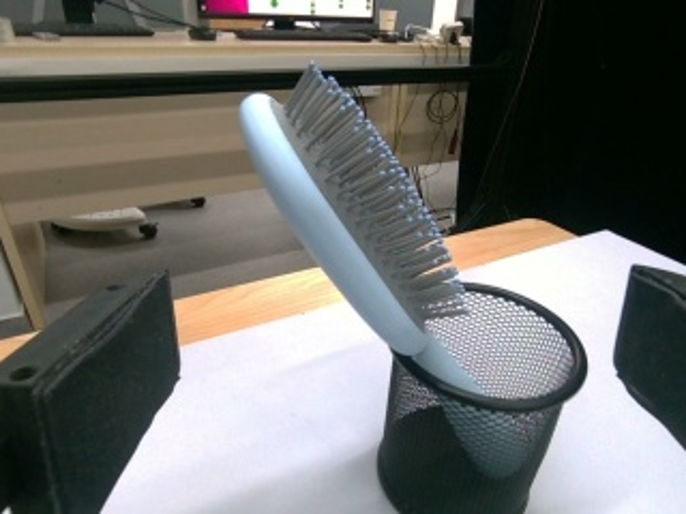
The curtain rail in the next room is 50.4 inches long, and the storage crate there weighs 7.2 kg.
Give me the depth of the spot at column 483, row 225. -> 1479 mm
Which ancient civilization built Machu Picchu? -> The Inca
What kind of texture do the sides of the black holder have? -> A fine wire mesh
The spot at column 584, row 213 to the hairbrush at column 354, row 219, how far? -> 1474 mm
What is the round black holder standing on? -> It is standing on a white sheet that covers part of a wooden tabletop.
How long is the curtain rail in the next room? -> The curtain rail is 50.4 inches long.
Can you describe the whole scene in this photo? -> A light blue hairbrush leans in a round black holder on a white-covered table, with dark gripper jaws at the left and right edges. Behind it is a room with a long desk holding a lit monitor, keyboards and some cables. Part of a wheeled chair base can be seen on the grey floor.
Compute the depth of the spot at column 69, row 174 in camera coordinates. -> 1199 mm
